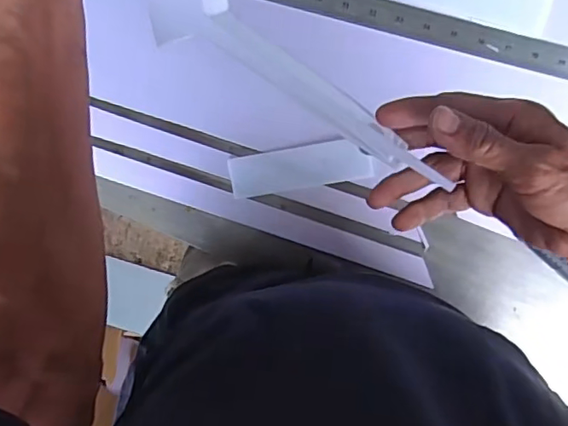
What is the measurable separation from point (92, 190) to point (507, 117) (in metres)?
0.256

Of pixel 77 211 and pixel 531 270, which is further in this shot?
pixel 531 270

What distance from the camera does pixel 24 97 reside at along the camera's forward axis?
1.037ft

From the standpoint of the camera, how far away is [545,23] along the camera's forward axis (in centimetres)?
48.4

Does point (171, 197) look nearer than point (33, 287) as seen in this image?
No

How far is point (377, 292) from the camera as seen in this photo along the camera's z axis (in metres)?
0.364

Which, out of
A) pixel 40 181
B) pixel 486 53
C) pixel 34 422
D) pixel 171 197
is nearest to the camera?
pixel 34 422

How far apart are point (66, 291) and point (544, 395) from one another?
28.8 cm

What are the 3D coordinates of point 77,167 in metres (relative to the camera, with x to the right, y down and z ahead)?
(-0.124, -0.028, 0.332)

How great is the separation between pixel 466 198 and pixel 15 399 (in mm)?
290

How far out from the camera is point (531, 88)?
491 mm

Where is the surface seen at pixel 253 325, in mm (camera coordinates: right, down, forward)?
(-17, 64, 314)

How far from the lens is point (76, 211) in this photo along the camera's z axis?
326mm

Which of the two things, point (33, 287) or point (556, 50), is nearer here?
point (33, 287)

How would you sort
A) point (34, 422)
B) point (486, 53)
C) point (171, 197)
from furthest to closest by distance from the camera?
point (171, 197) > point (486, 53) > point (34, 422)

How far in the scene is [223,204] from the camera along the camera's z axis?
53.3 cm

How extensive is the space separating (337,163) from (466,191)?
0.166 meters

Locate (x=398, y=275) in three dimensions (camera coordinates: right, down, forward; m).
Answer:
(0.111, 0.060, 0.528)

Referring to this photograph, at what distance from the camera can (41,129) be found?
320 millimetres

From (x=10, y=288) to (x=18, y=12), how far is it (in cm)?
15.6

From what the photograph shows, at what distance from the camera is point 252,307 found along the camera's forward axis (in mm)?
340

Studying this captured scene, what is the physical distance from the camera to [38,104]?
318 millimetres

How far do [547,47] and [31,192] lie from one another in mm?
442
